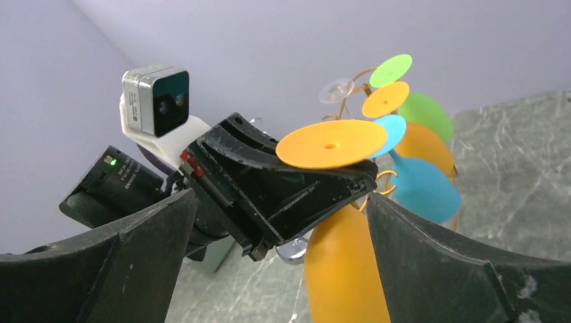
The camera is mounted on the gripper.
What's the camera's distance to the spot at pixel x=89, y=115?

~88.8 cm.

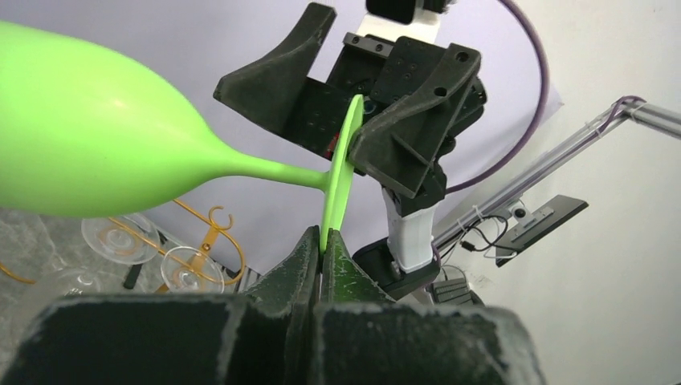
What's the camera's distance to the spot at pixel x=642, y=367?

~159.6 cm.

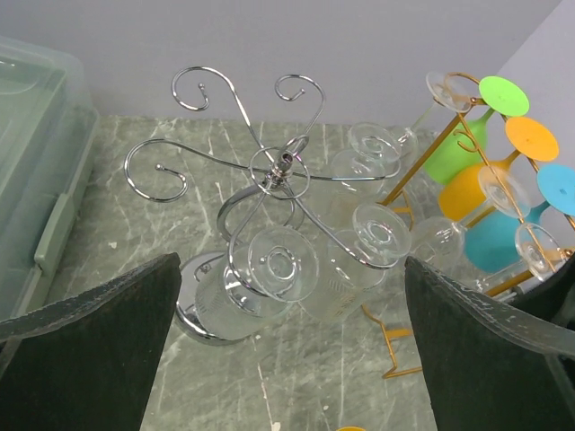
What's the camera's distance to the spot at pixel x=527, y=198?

~42.5 cm.

